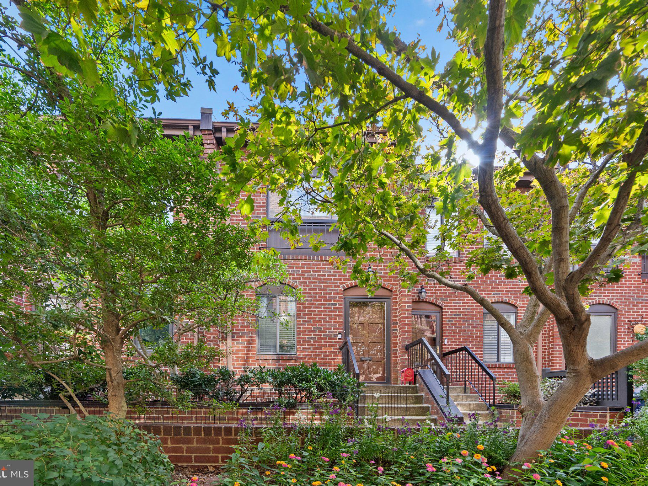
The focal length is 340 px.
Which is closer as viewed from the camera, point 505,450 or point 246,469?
point 246,469

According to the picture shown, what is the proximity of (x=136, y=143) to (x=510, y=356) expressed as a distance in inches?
445

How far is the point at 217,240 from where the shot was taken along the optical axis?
4.13m

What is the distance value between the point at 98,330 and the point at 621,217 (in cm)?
530

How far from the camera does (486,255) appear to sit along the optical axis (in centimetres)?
544

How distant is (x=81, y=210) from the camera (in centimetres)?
370

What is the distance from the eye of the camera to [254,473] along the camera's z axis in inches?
129

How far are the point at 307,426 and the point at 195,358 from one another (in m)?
1.82

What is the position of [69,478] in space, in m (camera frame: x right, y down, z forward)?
(-1.78, 1.64, 2.38)

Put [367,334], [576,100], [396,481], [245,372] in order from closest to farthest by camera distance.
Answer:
[576,100], [396,481], [245,372], [367,334]

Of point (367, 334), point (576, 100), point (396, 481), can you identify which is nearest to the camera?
point (576, 100)

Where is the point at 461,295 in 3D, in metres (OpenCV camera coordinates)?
(4.08, 1.56, 10.28)

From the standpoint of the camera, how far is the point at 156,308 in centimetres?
357

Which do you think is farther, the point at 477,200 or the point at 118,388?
the point at 477,200

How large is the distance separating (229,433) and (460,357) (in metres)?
7.15

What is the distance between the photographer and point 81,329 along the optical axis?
357cm

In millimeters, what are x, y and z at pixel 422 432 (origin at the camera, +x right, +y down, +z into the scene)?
(1306, 2503, 4584)

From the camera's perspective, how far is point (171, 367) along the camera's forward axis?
14.9 ft

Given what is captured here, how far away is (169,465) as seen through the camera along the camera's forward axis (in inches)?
135

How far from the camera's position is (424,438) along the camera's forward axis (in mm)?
4435

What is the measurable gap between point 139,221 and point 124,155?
0.90m

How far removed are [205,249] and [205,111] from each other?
21.4ft

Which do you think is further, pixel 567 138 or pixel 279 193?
pixel 279 193
